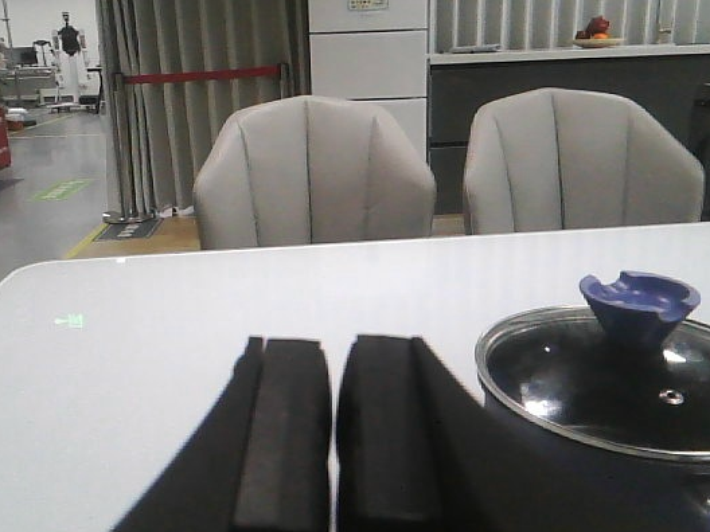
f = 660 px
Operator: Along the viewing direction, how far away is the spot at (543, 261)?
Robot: about 86.1 cm
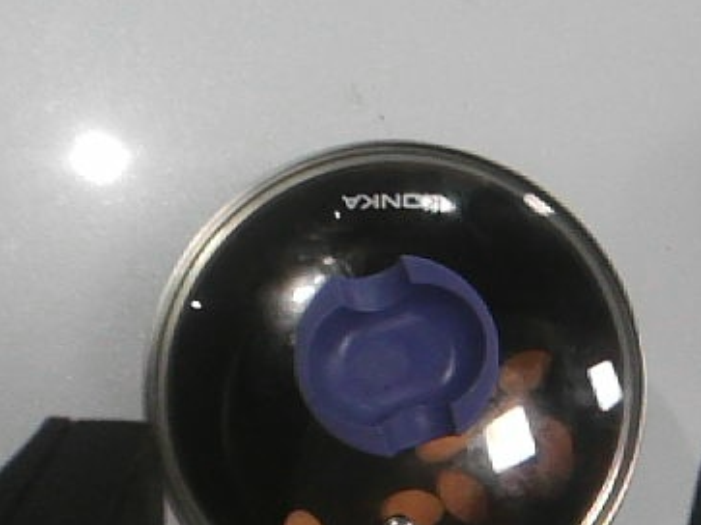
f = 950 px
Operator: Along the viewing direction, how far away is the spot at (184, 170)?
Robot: about 44.0 cm
